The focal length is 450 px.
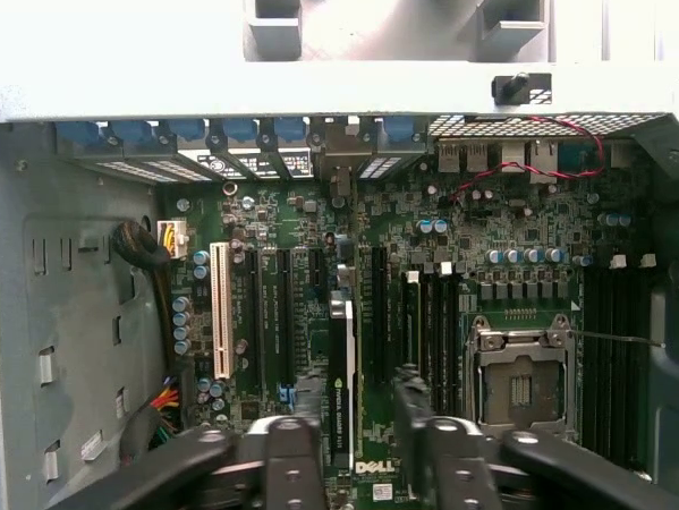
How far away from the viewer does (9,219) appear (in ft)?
0.506

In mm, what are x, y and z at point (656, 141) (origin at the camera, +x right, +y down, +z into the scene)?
(171, -61, 238)

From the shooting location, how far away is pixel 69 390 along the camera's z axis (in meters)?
0.187

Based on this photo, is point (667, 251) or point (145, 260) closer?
point (145, 260)

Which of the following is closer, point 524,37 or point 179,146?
point 179,146

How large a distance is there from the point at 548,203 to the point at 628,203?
5.6 centimetres

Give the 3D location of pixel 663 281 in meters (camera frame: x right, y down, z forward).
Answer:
(0.214, 0.018, 0.293)

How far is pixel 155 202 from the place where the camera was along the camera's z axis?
0.283 meters

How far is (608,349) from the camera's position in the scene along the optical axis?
0.301 m

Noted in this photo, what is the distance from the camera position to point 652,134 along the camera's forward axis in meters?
0.237

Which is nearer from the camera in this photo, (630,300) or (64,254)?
(64,254)

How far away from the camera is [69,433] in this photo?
18.6cm

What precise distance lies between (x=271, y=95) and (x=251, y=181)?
15.3 centimetres

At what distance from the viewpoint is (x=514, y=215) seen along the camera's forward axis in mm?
296

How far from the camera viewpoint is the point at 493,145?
0.899ft

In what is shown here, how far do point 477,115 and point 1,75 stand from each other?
0.151 m

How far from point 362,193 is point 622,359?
0.211 metres

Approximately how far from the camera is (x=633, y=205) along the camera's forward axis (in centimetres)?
29.9

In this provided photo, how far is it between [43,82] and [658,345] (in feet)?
1.203

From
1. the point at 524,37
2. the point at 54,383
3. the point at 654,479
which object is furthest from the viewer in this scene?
the point at 654,479

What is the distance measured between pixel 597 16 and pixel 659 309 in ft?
0.683

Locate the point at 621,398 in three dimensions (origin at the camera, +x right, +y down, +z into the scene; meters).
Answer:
(0.193, 0.098, 0.304)

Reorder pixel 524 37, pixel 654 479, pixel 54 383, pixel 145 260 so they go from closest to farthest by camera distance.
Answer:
pixel 54 383, pixel 145 260, pixel 524 37, pixel 654 479
